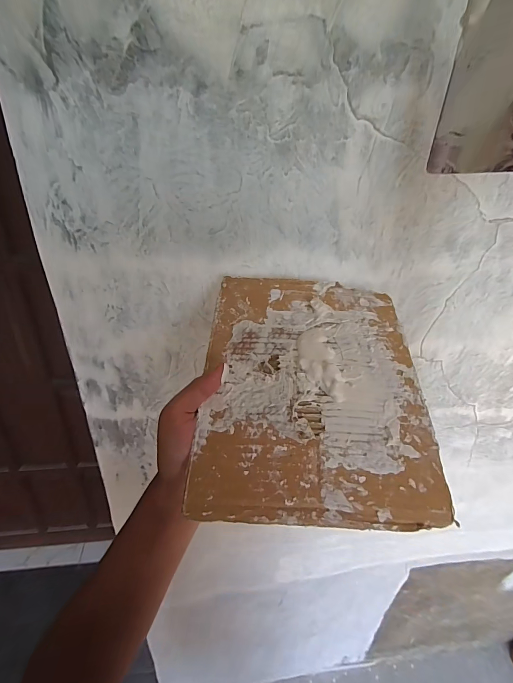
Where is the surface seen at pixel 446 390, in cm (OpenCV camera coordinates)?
(30.0, 7.7, 52.9)

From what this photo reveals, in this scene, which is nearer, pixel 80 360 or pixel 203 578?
pixel 80 360

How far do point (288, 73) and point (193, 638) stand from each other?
1259 millimetres

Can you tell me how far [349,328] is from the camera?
0.336 m

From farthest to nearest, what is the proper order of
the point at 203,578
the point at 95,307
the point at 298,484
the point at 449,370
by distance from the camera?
the point at 203,578 → the point at 449,370 → the point at 95,307 → the point at 298,484

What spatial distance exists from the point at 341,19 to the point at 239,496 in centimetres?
39.0

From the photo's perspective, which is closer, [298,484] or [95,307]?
[298,484]

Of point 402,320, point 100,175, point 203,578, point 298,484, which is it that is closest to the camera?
point 298,484

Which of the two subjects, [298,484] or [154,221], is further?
[154,221]

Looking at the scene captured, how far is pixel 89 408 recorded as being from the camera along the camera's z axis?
475mm

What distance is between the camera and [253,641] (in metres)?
0.976

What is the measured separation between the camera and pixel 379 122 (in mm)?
326

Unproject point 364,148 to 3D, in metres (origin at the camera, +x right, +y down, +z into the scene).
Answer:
(0.108, -0.193, 0.338)

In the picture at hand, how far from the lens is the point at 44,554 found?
1490 millimetres

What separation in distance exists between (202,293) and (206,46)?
0.225m

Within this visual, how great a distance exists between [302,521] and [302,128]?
33.7cm

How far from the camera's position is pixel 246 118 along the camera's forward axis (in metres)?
0.314

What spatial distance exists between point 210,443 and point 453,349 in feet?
1.296

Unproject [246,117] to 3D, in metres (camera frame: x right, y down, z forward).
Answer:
(-0.009, -0.207, 0.314)

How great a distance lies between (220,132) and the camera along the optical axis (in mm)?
319

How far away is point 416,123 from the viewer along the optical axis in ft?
1.086

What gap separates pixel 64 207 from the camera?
339mm

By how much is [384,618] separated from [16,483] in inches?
53.32
